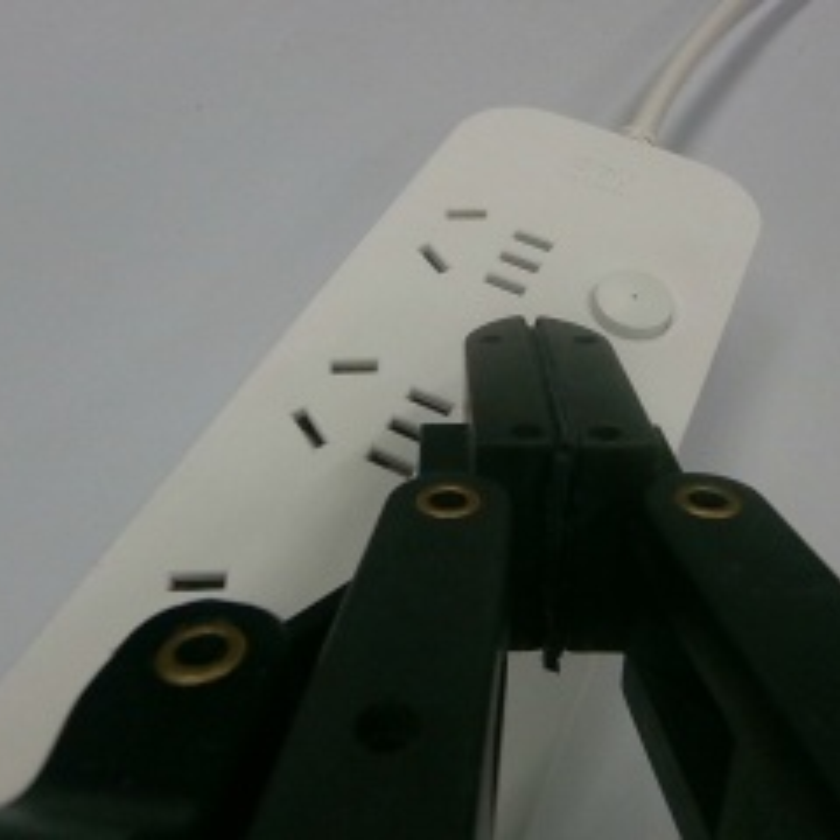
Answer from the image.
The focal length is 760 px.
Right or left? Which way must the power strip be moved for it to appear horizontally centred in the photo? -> left
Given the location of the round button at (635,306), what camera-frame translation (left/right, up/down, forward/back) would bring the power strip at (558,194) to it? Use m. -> right 0.012 m / down 0.026 m / back 0.018 m
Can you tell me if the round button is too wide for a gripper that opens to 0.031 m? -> nope
